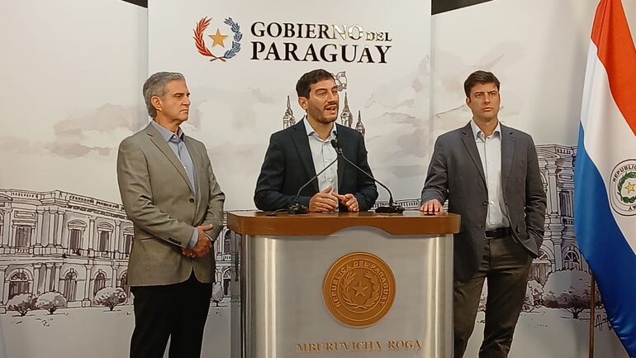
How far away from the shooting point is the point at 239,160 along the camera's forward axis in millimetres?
3992

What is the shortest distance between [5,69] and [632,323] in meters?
3.67

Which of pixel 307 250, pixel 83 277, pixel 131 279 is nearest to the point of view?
pixel 307 250

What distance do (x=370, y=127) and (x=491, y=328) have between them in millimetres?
1363

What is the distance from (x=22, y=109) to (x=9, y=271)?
34.6 inches

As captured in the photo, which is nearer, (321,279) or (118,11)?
(321,279)

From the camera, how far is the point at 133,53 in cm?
385

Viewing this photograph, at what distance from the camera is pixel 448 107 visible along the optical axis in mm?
4184

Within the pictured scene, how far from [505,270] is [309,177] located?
3.61ft

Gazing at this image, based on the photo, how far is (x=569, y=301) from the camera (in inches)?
165

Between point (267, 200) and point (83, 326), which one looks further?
point (83, 326)

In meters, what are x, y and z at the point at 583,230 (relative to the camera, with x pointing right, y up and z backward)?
(1.50, -0.29, -3.82)

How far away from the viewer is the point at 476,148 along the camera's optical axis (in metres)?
3.44

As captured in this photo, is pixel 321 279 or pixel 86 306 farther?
pixel 86 306

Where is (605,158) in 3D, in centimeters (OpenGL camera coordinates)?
(162, 12, -383)

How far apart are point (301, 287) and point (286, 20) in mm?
2144

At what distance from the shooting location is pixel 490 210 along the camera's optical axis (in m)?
3.40

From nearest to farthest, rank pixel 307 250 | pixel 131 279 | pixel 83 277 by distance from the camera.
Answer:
1. pixel 307 250
2. pixel 131 279
3. pixel 83 277

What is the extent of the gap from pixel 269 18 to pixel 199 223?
5.00ft

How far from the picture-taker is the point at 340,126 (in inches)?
135

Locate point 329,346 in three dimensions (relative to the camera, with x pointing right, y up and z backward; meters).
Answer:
(0.04, -0.59, -2.38)

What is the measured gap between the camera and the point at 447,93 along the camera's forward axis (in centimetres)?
418

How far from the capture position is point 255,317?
7.84ft
